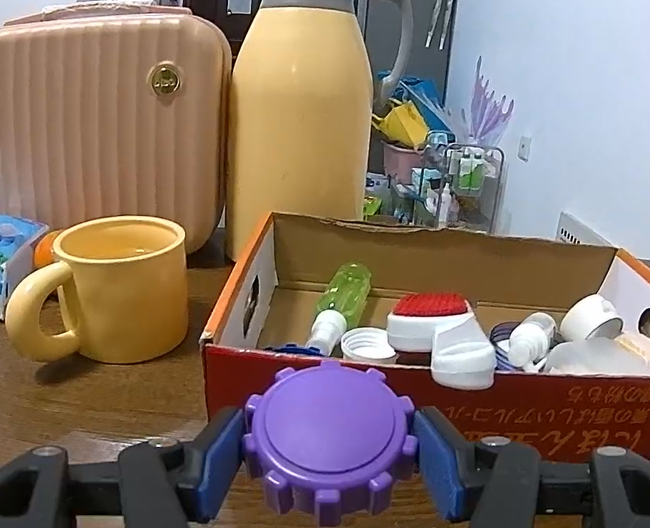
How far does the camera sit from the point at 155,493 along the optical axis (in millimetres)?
81

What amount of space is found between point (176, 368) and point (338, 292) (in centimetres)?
13.4

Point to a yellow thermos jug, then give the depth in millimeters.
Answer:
(302,99), 452 millimeters

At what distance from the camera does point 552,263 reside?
17.81 inches

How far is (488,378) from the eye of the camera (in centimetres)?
19.7

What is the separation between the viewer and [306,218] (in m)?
0.448

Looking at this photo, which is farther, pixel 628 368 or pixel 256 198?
pixel 256 198

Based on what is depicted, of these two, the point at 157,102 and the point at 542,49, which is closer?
the point at 157,102

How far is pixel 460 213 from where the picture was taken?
6.871ft

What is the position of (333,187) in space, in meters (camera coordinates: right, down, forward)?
(0.007, -0.071, 0.491)

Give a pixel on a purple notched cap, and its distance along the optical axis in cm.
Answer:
[327, 444], 12.9 cm

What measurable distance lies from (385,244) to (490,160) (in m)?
1.714

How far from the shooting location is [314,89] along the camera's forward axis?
0.452 metres

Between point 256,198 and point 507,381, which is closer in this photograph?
point 507,381

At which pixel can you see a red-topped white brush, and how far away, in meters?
[430,316], 0.303 meters

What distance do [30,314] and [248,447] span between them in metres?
0.228

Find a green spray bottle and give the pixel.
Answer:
[345, 295]

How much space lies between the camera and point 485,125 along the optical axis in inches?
87.57

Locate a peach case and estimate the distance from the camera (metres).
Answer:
(78, 135), 0.438 metres

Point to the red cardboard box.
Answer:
(477, 427)

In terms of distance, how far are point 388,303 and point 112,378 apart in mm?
238

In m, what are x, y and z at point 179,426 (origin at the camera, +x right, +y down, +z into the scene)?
(-0.084, 0.093, 0.289)

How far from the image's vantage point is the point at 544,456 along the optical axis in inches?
10.16
